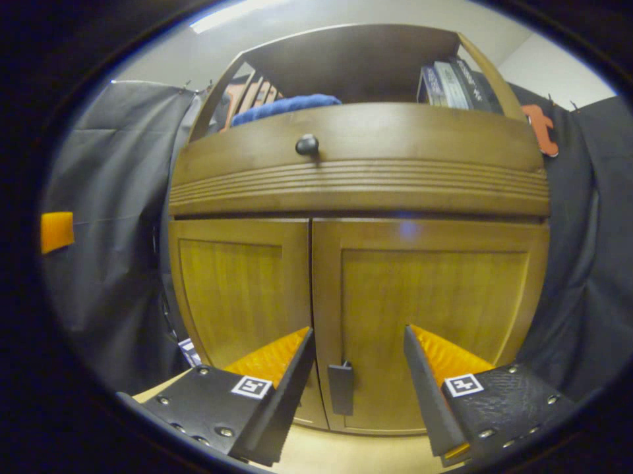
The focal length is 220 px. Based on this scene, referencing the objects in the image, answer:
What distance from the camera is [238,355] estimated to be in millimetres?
267

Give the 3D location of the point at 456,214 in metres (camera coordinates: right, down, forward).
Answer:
(0.122, -0.024, 0.156)

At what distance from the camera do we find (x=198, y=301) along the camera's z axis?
27.8 cm

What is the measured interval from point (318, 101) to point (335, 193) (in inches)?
6.11

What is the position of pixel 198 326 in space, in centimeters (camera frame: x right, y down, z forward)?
(-21.2, 16.7, 29.1)

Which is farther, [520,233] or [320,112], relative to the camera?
[320,112]

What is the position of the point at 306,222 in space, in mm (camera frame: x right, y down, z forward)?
(-10, -16, 205)

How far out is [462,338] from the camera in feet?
0.534

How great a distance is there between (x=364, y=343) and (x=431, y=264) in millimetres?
122

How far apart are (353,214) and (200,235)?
20.4 centimetres

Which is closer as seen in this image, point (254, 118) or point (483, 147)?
point (483, 147)

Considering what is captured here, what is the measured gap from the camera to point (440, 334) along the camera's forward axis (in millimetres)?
172

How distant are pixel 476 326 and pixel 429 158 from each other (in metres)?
0.202

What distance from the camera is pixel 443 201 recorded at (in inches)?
6.01

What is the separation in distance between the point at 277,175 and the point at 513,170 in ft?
0.775

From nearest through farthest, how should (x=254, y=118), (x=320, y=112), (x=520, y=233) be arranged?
(x=520, y=233) < (x=320, y=112) < (x=254, y=118)

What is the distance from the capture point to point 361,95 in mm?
500

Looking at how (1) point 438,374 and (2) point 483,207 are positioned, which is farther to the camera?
(2) point 483,207

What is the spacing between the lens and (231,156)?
0.222m

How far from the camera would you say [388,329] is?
189 mm

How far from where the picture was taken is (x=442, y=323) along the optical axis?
0.170 meters

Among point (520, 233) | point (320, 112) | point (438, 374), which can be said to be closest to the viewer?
point (438, 374)

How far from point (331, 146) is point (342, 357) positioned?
0.843 ft
